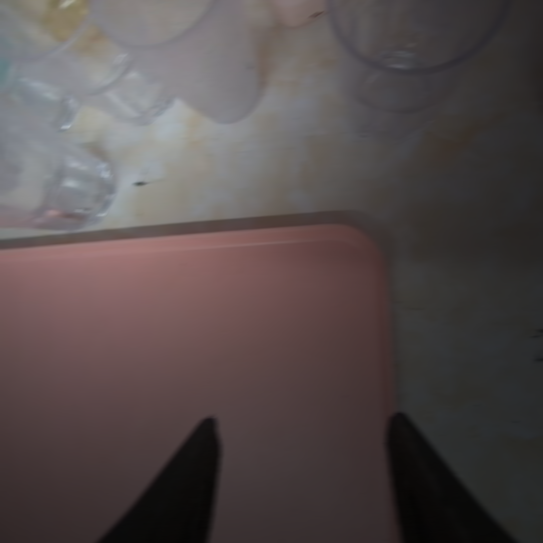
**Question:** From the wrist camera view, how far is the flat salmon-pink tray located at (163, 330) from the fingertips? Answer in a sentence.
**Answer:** I'd put it at 18.1 cm.

